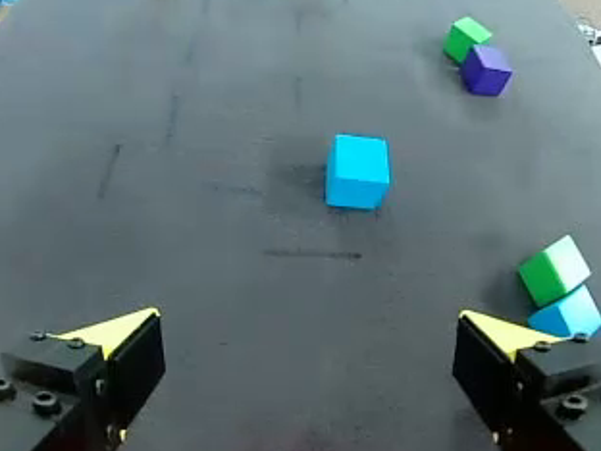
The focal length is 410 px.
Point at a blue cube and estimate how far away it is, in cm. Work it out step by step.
Pixel: (359, 164)
Endpoints: (356, 206), (361, 137)
Size in the image = √((361 − 356)² + (206 − 137)²) = 69 px
True size ≈ 4.0 cm
Depth = focal length × true size ÷ size in the image = 410 × 4.0 ÷ 69 = 23.8 cm
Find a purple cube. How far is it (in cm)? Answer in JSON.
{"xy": [484, 72], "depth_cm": 29.8}
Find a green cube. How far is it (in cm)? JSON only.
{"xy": [555, 270], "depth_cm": 20.1}
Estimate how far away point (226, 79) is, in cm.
28.6
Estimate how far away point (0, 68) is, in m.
0.27
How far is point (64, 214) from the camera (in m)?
0.21
